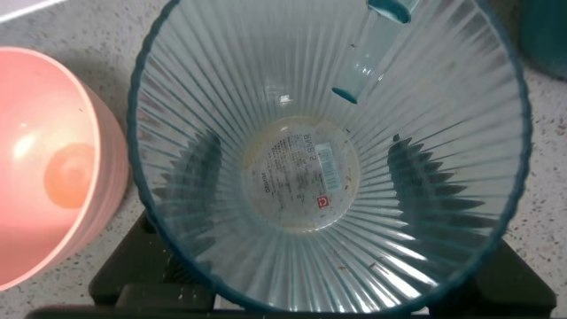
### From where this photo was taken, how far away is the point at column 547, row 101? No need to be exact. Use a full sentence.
The point at column 547, row 101 is at a depth of 8 inches.

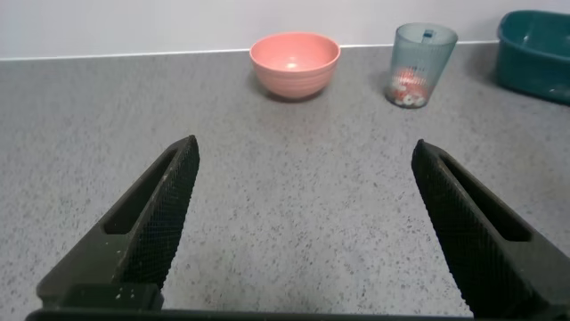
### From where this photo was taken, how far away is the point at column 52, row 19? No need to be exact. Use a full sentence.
The point at column 52, row 19 is at a depth of 23 inches.

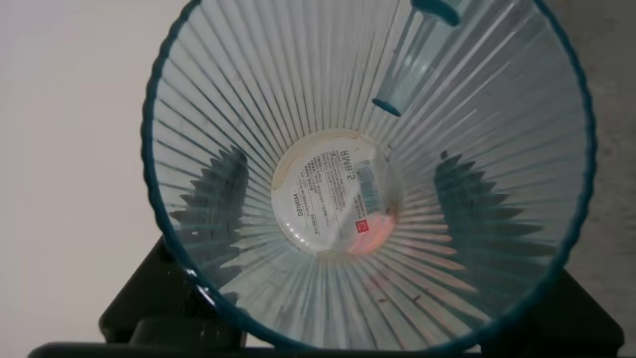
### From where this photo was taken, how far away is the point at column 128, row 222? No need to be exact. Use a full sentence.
The point at column 128, row 222 is at a depth of 14 inches.

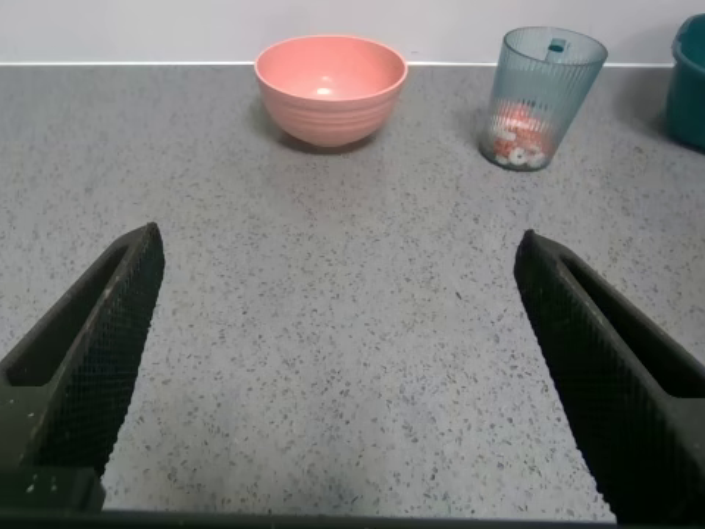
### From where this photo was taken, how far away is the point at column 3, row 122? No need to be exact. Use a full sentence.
The point at column 3, row 122 is at a depth of 19 inches.

